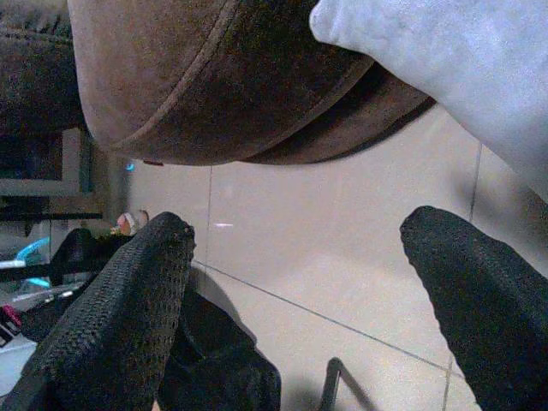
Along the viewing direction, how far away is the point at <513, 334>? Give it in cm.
6.2 cm

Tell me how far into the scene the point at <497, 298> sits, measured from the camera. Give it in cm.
6.6 cm

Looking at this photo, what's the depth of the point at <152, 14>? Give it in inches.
8.3 in

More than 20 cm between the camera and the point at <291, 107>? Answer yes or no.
yes

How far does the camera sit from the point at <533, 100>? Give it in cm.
16.9 cm

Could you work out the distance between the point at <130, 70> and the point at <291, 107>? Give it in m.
0.126 m

